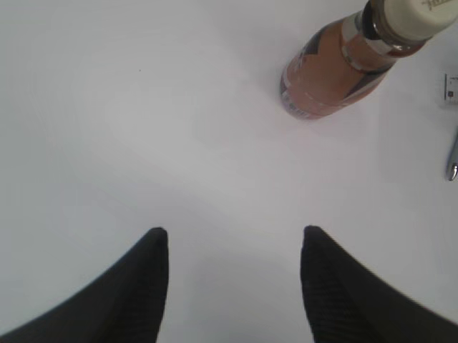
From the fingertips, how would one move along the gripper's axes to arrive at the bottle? 66 mm right, 54 mm up, 113 mm forward.
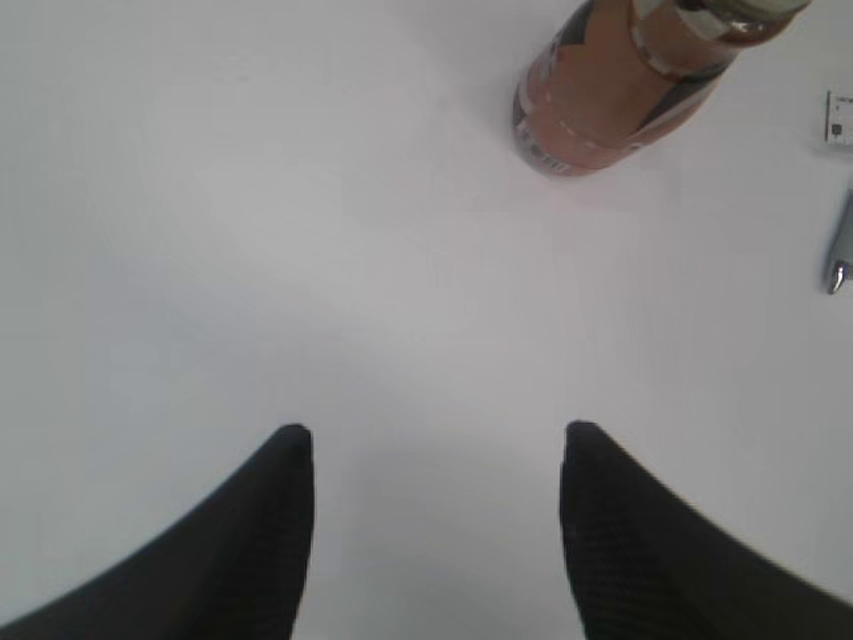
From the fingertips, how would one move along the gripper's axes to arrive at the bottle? 60 mm right, 66 mm up, 117 mm forward.
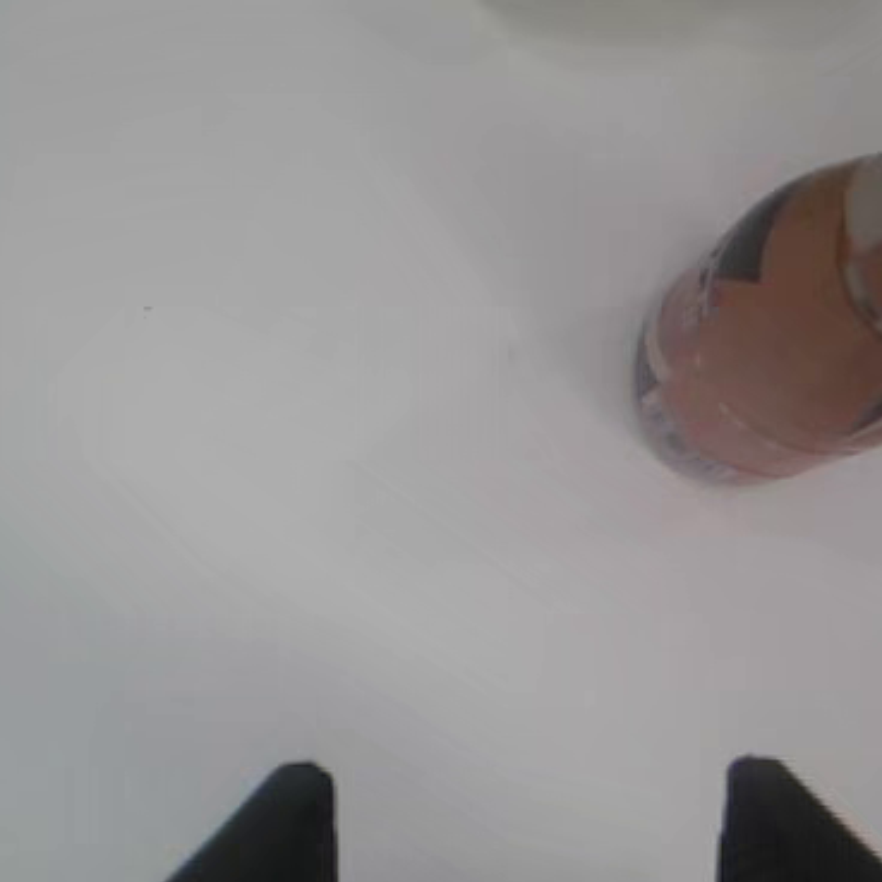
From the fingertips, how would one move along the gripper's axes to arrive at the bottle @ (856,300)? 56 mm right, 38 mm up, 101 mm forward.
